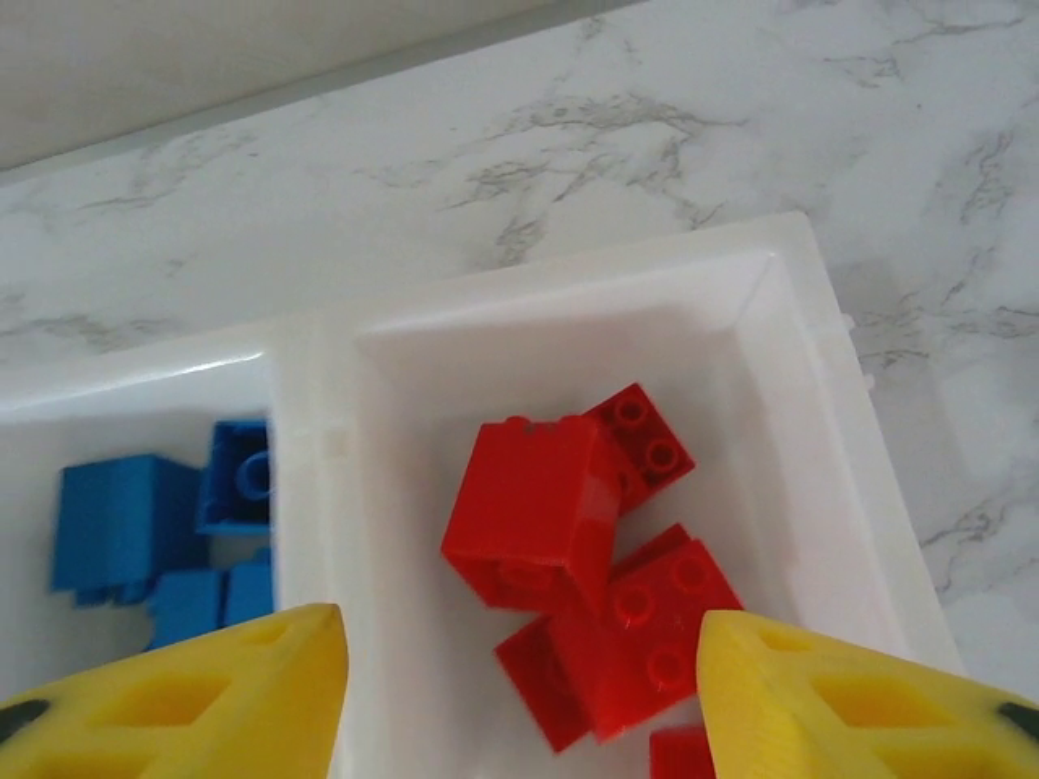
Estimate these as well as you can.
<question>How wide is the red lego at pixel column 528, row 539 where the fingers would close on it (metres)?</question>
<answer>0.043 metres</answer>
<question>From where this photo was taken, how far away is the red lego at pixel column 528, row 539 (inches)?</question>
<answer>5.8 inches</answer>
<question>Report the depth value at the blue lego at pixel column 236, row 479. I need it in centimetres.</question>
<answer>18.3 centimetres</answer>
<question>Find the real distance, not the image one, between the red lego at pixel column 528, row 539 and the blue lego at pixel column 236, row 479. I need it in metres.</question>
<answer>0.091 metres</answer>
